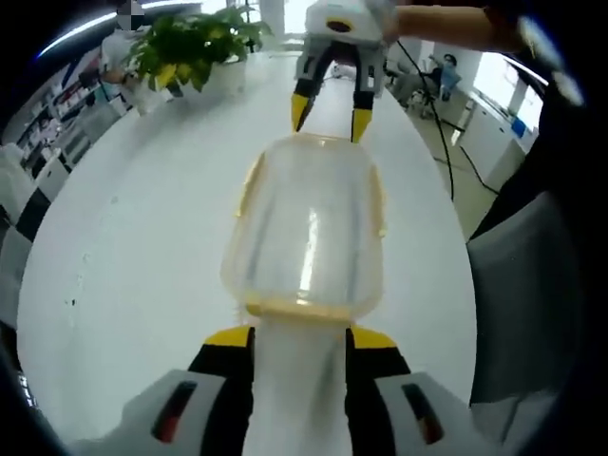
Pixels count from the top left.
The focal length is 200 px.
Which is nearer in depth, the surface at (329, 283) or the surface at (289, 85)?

surface at (329, 283)

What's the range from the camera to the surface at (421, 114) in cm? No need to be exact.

226

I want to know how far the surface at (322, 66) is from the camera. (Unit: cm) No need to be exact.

17

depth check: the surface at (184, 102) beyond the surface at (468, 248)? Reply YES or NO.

YES

